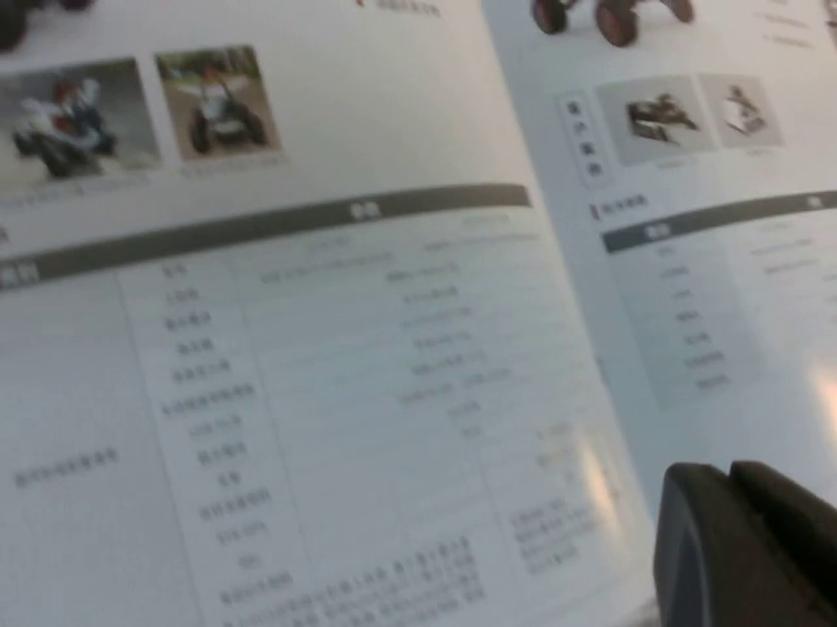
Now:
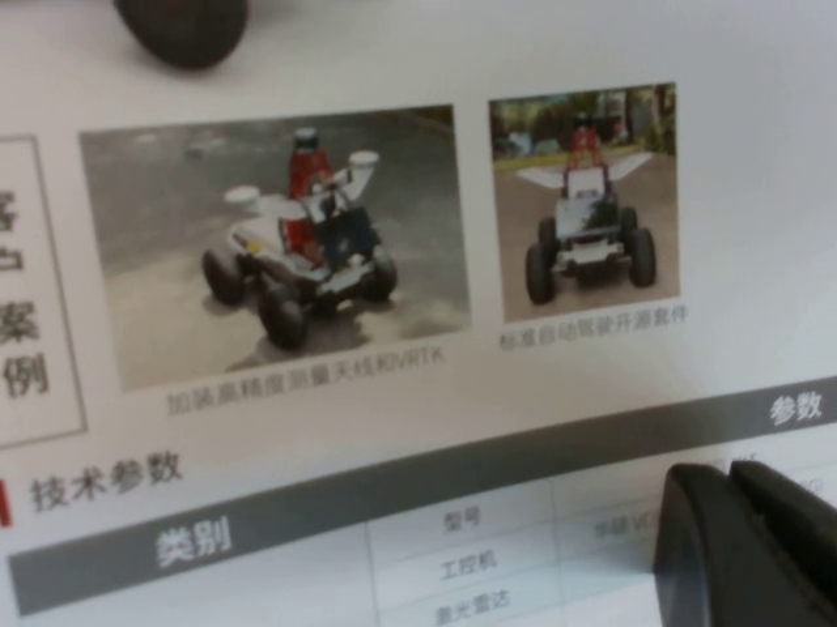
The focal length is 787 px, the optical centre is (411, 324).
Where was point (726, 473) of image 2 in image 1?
on the gripper
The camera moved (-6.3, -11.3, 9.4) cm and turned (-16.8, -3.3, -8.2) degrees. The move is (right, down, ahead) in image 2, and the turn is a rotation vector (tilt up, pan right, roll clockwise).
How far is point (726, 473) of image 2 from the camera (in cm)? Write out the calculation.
Same point in image 1: it moves with the camera, so can't triangulate
Estimated depth ≈ 11.1 cm
